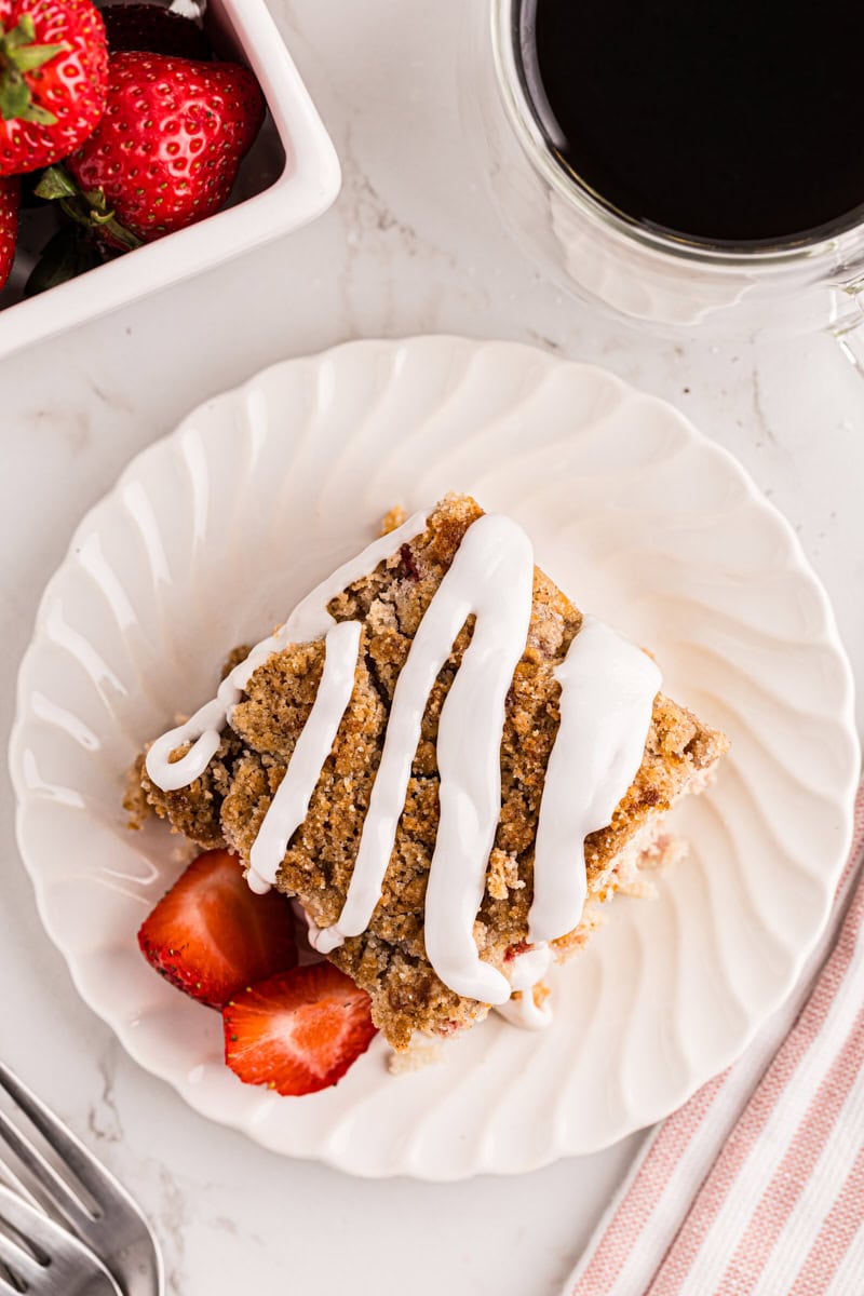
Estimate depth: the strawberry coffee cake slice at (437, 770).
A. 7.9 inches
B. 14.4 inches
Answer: B
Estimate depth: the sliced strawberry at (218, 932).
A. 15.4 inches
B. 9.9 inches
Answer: A
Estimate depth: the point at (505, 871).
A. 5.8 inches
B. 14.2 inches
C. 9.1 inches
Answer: B
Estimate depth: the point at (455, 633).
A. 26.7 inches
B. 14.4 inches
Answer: B
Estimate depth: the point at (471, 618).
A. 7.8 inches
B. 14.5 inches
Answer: B
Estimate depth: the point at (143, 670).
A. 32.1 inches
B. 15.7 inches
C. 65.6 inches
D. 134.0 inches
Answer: B
